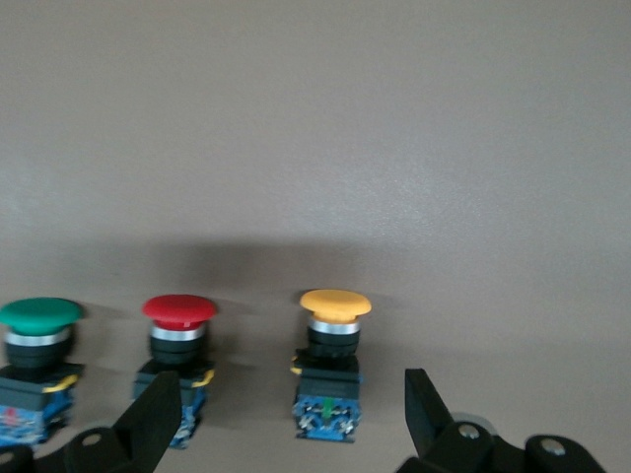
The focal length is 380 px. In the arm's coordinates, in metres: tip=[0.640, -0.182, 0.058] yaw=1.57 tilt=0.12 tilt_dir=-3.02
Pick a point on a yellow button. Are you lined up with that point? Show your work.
Yellow button: at (334, 366)
Going straight down, the gripper lands at: (301, 336)
Offset right in the image: about 0.020 m
Offset up in the image: about -0.011 m
Image right, in the arm's axes = (cos(yaw), sin(yaw)) = (cos(1.57), sin(1.57)) = (0.001, 1.000)
Image up, in the arm's axes = (-sin(yaw), cos(yaw)) = (-1.000, 0.001)
Move = offset right * image right + offset up * image up = 0.020 * (0.001, 1.000) + (-0.011) * (-1.000, 0.001) = (0.011, 0.020) m
New position = tip + move = (0.640, -0.182) + (0.011, 0.020) = (0.651, -0.162) m
Distance to move = sqrt(0.011^2 + 0.020^2) = 0.023 m
Lined up (within 0.02 m)? 0.023 >= 0.02, so no
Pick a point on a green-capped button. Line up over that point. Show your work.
Green-capped button: at (36, 367)
Going straight down, the gripper lands at: (301, 336)
Offset right in the image: about -0.149 m
Offset up in the image: about -0.010 m
Image right, in the arm's axes = (cos(yaw), sin(yaw)) = (cos(1.57), sin(1.57)) = (0.001, 1.000)
Image up, in the arm's axes = (-sin(yaw), cos(yaw)) = (-1.000, 0.001)
Move = offset right * image right + offset up * image up = -0.149 * (0.001, 1.000) + (-0.010) * (-1.000, 0.001) = (0.010, -0.149) m
New position = tip + move = (0.640, -0.182) + (0.010, -0.149) = (0.650, -0.331) m
Distance to move = sqrt(0.010^2 + (-0.149)^2) = 0.149 m
Lined up already (within 0.02 m)? 0.149 >= 0.02, so no
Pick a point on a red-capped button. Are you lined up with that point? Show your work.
Red-capped button: at (178, 363)
Going straight down, the gripper lands at: (301, 336)
Offset right in the image: about -0.067 m
Offset up in the image: about -0.009 m
Image right, in the arm's axes = (cos(yaw), sin(yaw)) = (cos(1.57), sin(1.57)) = (0.001, 1.000)
Image up, in the arm's axes = (-sin(yaw), cos(yaw)) = (-1.000, 0.001)
Move = offset right * image right + offset up * image up = -0.067 * (0.001, 1.000) + (-0.009) * (-1.000, 0.001) = (0.009, -0.067) m
New position = tip + move = (0.640, -0.182) + (0.009, -0.067) = (0.649, -0.249) m
Distance to move = sqrt(0.009^2 + (-0.067)^2) = 0.068 m
Lined up (within 0.02 m)? 0.068 >= 0.02, so no
